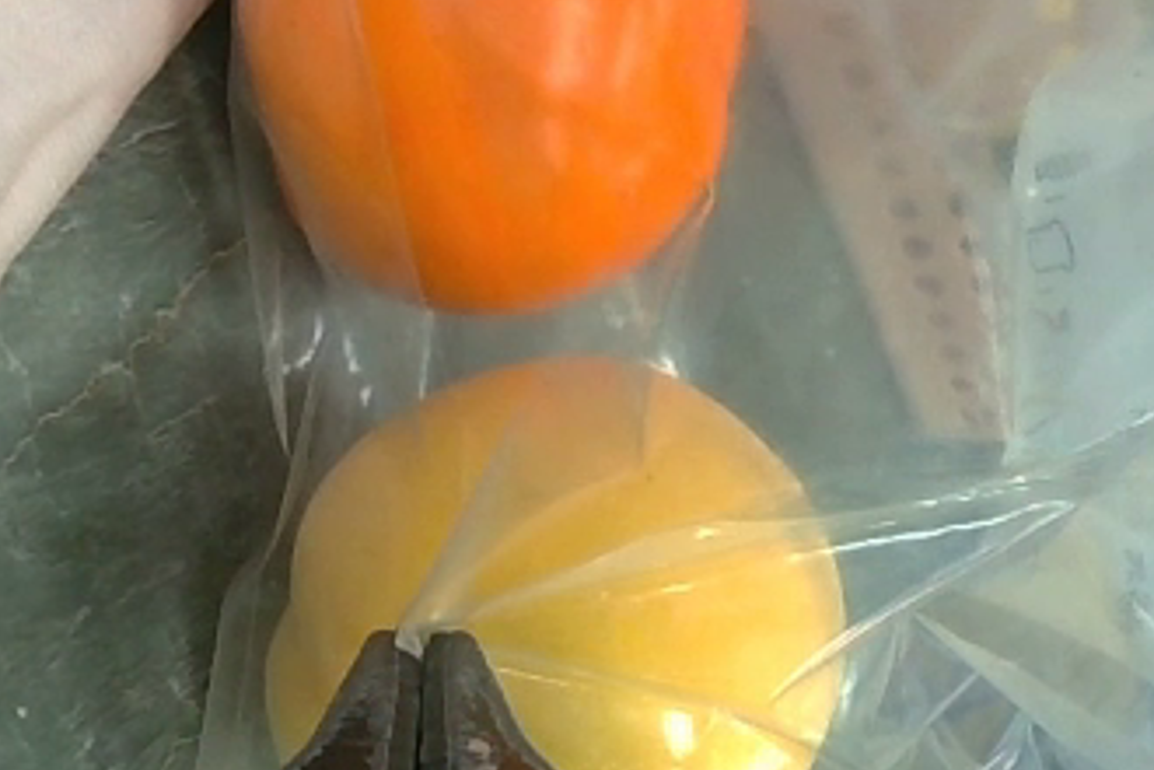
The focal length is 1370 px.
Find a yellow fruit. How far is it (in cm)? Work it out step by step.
Position in the image: (578, 516)
Endpoints: (308, 511), (838, 679)
Span in pixels = √((838 − 308)² + (679 − 511)²) = 556 px
Real span ≈ 6.8 cm
Distance = focal length × real span ÷ span in pixels = 1370 × 6.8 ÷ 556 = 16.8 cm
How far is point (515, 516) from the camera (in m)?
0.162
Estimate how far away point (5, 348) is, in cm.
16.8
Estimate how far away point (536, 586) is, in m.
0.157
